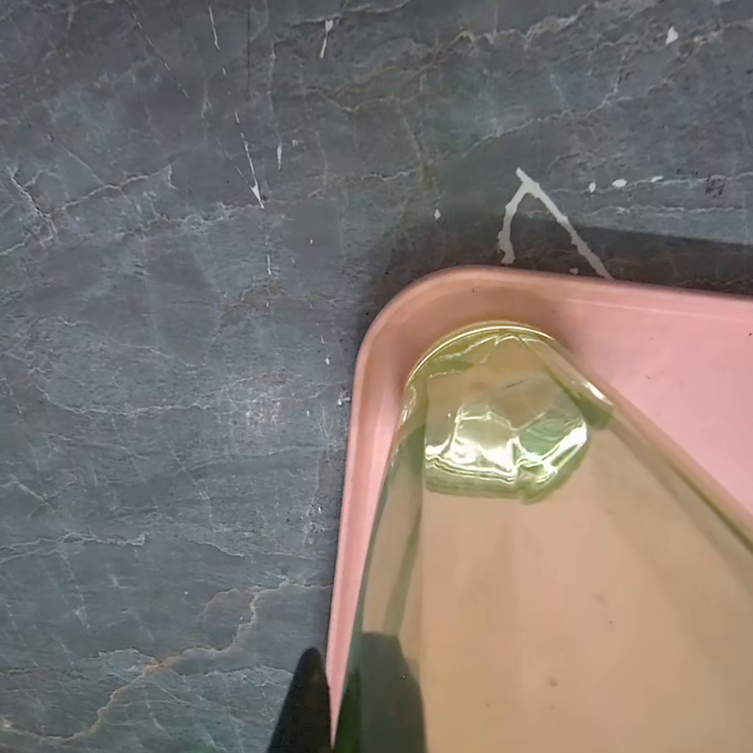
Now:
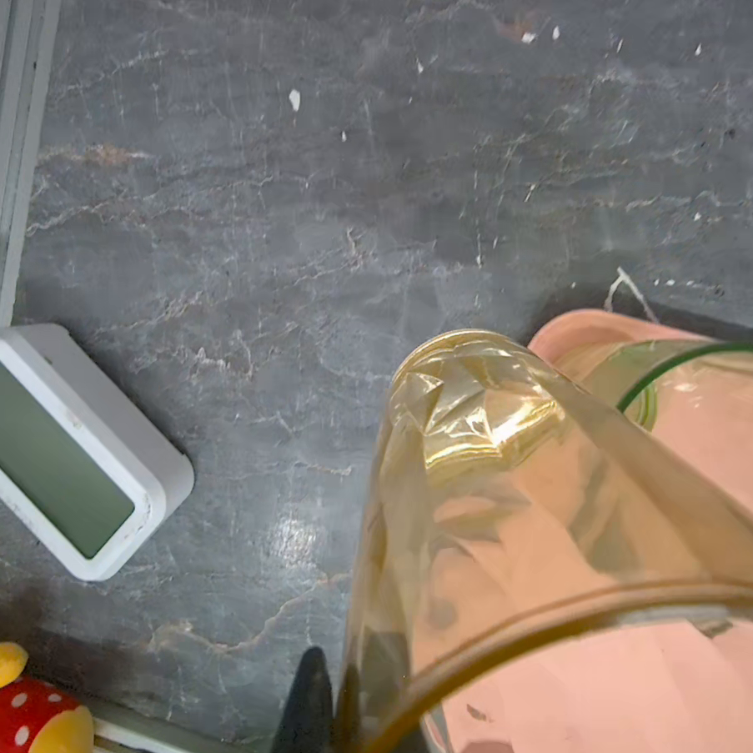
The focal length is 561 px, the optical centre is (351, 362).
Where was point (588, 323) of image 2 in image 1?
[468, 288]
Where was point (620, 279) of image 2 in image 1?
[524, 191]
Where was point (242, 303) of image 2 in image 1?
out of view
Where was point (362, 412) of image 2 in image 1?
[135, 462]
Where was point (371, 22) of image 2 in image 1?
out of view
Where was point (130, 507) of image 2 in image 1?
out of view
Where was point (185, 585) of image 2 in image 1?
out of view
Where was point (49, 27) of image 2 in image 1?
out of view
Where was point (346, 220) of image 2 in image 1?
[0, 153]
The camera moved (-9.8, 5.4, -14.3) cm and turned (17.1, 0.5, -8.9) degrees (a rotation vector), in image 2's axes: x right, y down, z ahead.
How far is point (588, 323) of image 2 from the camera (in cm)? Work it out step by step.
In image 1: (468, 288)
Lens distortion: small
Corrected for the turn = (468, 288) rotated by (-17.1, -0.5, 8.9) degrees = (461, 475)
Parallax in y = 475 - 323 = 152 px
Pixels from centre = 475 - 362 = 113 px
Depth = (focal length * move down - pixels from centre * move ahead) / parallax = (561 * 5.4 - 113 * (-14.3)) / 152 = (3029.4 - (-1615.9)) / 152 = 4645.3 / 152 = 30.6 cm
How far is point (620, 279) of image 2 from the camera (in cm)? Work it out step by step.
In image 1: (524, 191)
Lens distortion: small, but non-square pixels can throw off triangulation
Depth ≈ 30.9 cm
